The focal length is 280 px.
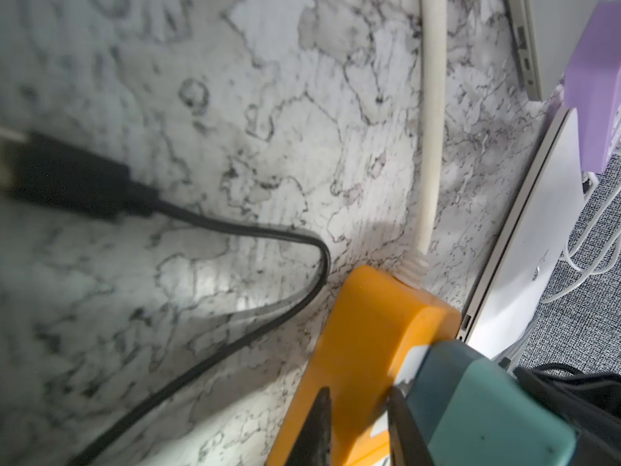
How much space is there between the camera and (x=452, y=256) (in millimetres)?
150

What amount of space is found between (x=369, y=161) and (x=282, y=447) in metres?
0.102

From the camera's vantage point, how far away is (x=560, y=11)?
11.0 cm

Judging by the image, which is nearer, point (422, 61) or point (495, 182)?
point (422, 61)

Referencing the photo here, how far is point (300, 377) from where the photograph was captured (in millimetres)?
104

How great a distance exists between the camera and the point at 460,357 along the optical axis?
0.092 m

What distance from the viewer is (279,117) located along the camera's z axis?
0.215ft

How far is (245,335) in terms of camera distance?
0.268 feet

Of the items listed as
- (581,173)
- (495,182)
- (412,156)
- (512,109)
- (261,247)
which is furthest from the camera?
(581,173)

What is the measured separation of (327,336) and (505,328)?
26.6 centimetres

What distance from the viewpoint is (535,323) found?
53.4 centimetres

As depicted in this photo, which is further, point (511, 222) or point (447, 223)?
point (511, 222)

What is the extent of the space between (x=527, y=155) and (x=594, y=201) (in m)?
0.452

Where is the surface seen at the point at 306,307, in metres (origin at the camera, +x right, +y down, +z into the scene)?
(0.000, 0.023, 0.092)

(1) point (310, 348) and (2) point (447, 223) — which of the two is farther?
(2) point (447, 223)

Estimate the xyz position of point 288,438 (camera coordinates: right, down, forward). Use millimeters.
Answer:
(-7, 72, 104)

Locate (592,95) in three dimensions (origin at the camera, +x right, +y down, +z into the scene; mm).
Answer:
(198, -91, 171)

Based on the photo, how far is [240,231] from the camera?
2.66 inches

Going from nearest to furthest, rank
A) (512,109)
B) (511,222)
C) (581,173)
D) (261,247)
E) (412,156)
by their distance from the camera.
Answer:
1. (261,247)
2. (412,156)
3. (512,109)
4. (511,222)
5. (581,173)

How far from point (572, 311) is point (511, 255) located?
52.0cm

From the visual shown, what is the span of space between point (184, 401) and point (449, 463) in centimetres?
8.5

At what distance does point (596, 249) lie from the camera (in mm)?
458
